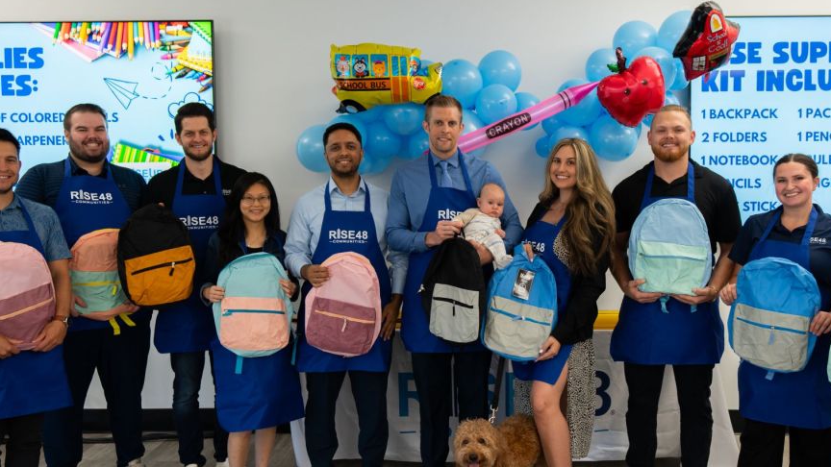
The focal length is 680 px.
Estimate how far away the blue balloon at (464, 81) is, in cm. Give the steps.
Edge pixels: (465, 59), (465, 108)
True size ≈ 26.0 cm
Apparent size = 108 - 59 = 49 px
Distance from the camera = focal length × true size / apparent size = 680 × 26.0 / 49 = 360.8 cm
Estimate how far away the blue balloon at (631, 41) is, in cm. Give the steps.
Edge pixels: (612, 38), (655, 38)
True size ≈ 23.4 cm
Apparent size = 655 - 612 = 43 px
Distance from the camera = focal length × true size / apparent size = 680 × 23.4 / 43 = 370.0 cm
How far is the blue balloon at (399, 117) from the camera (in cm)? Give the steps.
Edge pixels: (381, 118), (423, 118)
True size ≈ 22.5 cm
Apparent size = 423 - 381 = 42 px
Distance from the camera = focal length × true size / apparent size = 680 × 22.5 / 42 = 364.3 cm
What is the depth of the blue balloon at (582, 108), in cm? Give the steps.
Edge pixels: (559, 113), (603, 113)
True size ≈ 24.0 cm
Apparent size = 603 - 559 = 44 px
Distance from the camera = focal length × true size / apparent size = 680 × 24.0 / 44 = 370.9 cm
